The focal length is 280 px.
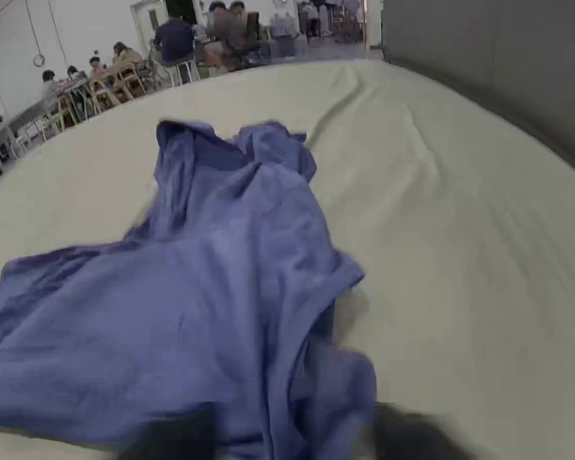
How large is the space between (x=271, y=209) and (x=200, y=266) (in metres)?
0.083

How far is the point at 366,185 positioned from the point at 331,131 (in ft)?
0.596

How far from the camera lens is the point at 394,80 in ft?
2.587

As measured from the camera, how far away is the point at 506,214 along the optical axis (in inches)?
10.66

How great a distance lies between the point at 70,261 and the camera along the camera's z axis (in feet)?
0.858

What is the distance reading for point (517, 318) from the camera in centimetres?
17.3

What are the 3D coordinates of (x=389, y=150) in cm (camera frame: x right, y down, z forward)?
(14.9, -12.3, 39.9)

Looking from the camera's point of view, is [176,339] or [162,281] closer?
[176,339]

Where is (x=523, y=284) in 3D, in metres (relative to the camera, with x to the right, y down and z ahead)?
(0.218, 0.039, 0.197)

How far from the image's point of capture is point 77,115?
391.8cm

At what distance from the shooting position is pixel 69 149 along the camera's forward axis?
0.797 meters

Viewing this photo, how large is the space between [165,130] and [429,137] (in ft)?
1.334

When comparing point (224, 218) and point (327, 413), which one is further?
point (224, 218)

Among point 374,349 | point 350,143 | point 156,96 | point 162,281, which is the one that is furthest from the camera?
point 156,96

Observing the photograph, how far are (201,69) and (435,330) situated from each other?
4.697 meters

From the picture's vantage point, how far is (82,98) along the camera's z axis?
12.786 feet

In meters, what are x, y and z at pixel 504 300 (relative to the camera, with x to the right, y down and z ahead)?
(0.184, 0.052, 0.188)

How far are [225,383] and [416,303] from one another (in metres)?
0.156

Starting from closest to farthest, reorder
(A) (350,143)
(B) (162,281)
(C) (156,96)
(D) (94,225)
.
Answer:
1. (B) (162,281)
2. (D) (94,225)
3. (A) (350,143)
4. (C) (156,96)

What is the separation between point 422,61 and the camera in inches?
32.98

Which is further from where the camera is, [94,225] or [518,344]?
[94,225]

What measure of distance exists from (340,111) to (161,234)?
0.440 metres

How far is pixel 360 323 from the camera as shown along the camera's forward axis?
0.636ft
